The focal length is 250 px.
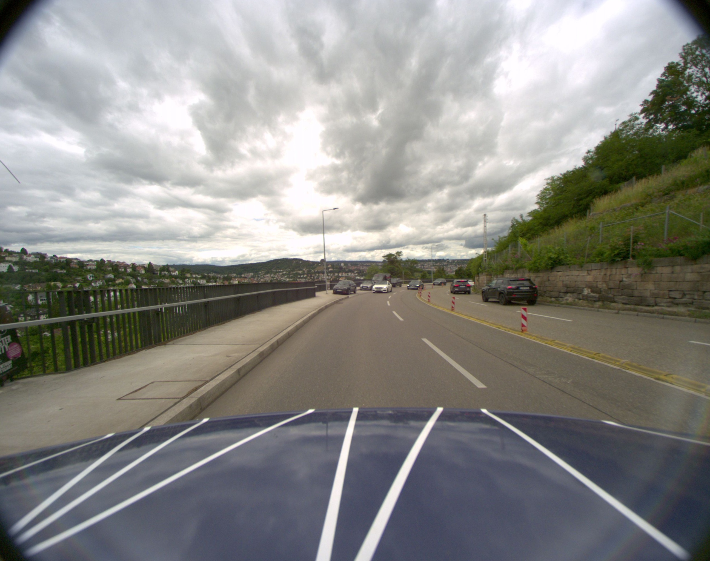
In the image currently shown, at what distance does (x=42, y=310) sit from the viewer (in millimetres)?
3758

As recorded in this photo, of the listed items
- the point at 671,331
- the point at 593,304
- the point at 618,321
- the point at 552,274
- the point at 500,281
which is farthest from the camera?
the point at 500,281

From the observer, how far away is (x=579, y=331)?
7.74 m

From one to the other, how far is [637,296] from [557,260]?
4.60m

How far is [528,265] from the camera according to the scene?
1618 centimetres

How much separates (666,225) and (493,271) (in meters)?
13.8

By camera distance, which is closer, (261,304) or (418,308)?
(261,304)

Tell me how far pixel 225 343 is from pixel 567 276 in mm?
16112

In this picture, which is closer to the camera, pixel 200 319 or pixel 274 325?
pixel 200 319

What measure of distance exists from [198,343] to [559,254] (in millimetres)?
17547

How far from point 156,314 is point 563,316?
1412 centimetres

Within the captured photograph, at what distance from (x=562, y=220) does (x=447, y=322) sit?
80.2ft

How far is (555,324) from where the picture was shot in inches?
347

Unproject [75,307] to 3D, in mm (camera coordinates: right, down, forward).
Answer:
(-4650, 402, 4121)

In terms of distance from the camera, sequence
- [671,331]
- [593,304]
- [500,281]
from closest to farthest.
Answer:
1. [671,331]
2. [593,304]
3. [500,281]

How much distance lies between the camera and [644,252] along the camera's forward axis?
33.0 feet

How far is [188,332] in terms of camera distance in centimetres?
681

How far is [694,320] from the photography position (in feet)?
25.8

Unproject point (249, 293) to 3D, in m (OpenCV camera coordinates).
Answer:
(-4.56, 0.45, 10.69)

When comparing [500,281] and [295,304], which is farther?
[500,281]

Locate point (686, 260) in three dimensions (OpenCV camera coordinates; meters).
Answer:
(10.95, -0.75, 8.28)

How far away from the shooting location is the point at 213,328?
7.96m

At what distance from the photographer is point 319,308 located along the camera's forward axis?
13670mm
